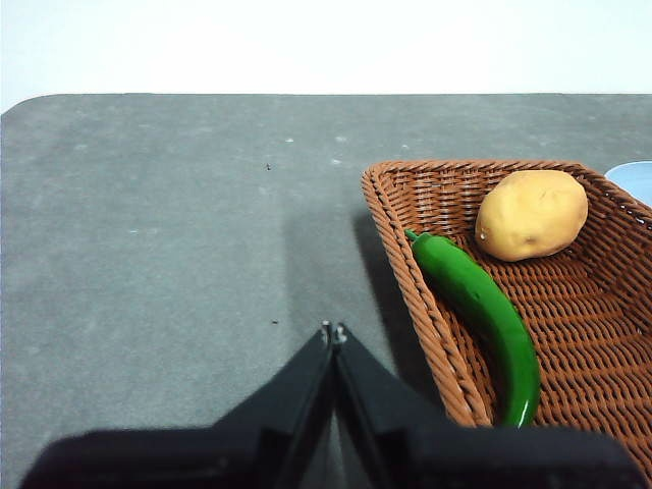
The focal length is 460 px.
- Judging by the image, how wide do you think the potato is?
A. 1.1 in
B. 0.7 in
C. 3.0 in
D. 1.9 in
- C
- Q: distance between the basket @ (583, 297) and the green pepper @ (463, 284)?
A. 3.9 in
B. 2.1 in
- A
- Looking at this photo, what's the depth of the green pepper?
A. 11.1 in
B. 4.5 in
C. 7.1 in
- A
